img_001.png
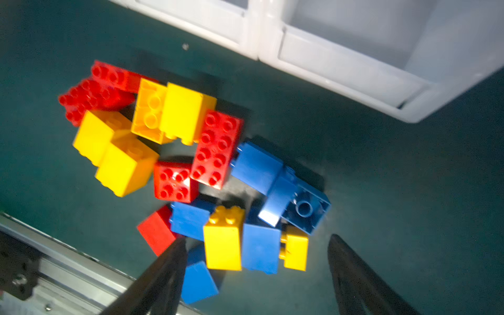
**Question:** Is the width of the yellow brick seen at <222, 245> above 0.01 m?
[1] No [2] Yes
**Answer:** [2]

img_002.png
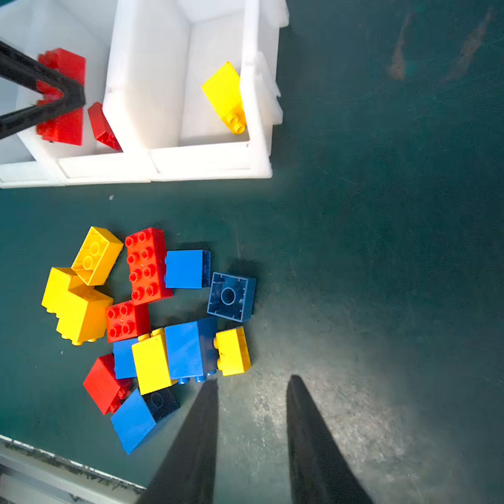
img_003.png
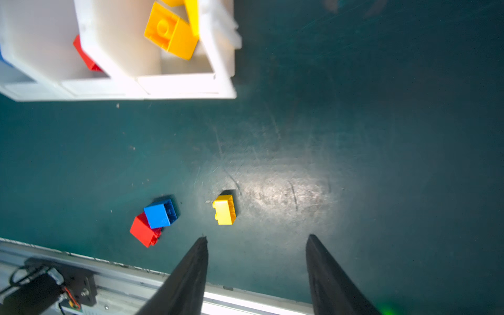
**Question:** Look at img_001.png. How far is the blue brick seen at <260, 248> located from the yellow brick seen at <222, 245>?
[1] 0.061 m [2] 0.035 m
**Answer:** [2]

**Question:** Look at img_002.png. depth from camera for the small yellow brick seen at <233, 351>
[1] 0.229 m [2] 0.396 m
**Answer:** [1]

